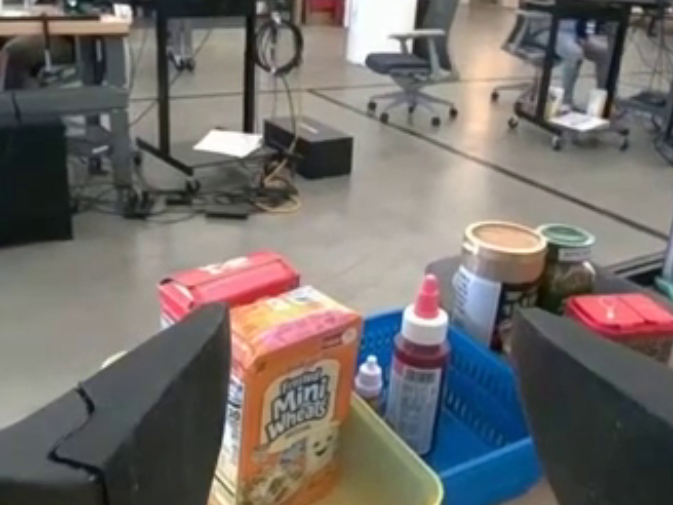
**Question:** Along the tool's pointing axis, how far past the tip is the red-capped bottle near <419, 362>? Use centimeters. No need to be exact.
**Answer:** 25 cm

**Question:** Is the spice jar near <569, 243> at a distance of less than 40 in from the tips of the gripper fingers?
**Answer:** Yes

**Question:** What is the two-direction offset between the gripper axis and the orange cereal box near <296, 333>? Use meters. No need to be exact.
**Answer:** Left: 0.02 m, down: 0.11 m

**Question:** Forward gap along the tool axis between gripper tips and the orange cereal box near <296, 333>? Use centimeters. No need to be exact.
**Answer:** 19 cm

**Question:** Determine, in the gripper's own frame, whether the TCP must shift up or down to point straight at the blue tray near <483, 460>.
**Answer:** Down

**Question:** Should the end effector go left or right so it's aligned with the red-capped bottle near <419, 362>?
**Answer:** Right

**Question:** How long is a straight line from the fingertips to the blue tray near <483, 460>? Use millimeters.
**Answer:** 276 mm

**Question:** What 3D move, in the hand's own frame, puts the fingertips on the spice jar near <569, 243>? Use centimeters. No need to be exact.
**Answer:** Right: 18 cm, down: 13 cm, forward: 36 cm

